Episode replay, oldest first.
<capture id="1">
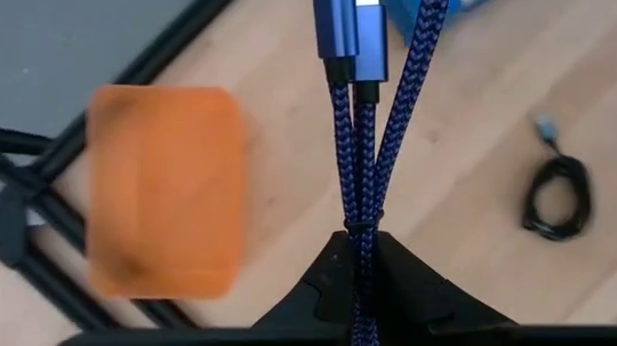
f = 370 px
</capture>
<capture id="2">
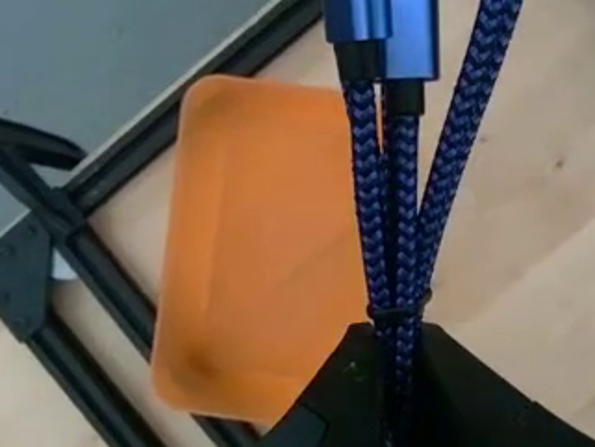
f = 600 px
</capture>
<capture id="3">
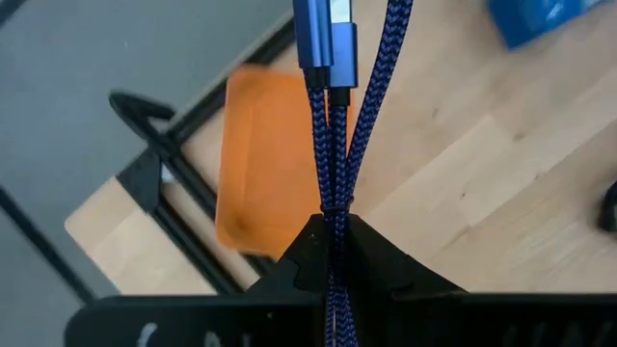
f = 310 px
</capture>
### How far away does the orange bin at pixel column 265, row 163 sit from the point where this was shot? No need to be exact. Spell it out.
fifteen inches

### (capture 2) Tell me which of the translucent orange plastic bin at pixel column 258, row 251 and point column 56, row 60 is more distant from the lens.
point column 56, row 60

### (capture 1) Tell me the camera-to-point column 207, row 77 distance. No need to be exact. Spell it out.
sixteen inches

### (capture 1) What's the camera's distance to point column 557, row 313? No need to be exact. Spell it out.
fifteen inches

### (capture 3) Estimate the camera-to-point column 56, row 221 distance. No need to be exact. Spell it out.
fifty-one inches

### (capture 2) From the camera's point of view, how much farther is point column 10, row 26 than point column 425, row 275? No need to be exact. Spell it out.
forty-eight inches

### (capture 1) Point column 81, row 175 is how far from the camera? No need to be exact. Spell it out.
sixteen inches

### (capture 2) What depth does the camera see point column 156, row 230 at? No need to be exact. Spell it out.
sixteen inches

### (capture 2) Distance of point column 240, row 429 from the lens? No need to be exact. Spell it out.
fifteen inches

